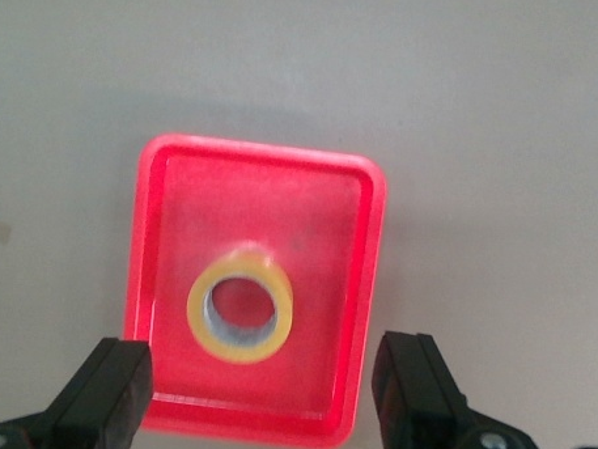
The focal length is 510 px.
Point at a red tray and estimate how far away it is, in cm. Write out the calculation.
Pixel: (212, 197)
Endpoints: (230, 438), (266, 146)
Size in the image = √((266 − 230)² + (438 − 146)²) = 294 px
True size ≈ 33.2 cm
Distance = focal length × true size / size in the image = 510 × 33.2 / 294 = 57.6 cm
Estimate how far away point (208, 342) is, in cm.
53.8
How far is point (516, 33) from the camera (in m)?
0.545
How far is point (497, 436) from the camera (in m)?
0.142
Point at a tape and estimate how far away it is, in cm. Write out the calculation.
Pixel: (233, 343)
Endpoints: (240, 250), (240, 363)
Size in the image = 363 − 250 = 113 px
True size ≈ 12.0 cm
Distance = focal length × true size / size in the image = 510 × 12.0 / 113 = 54.2 cm
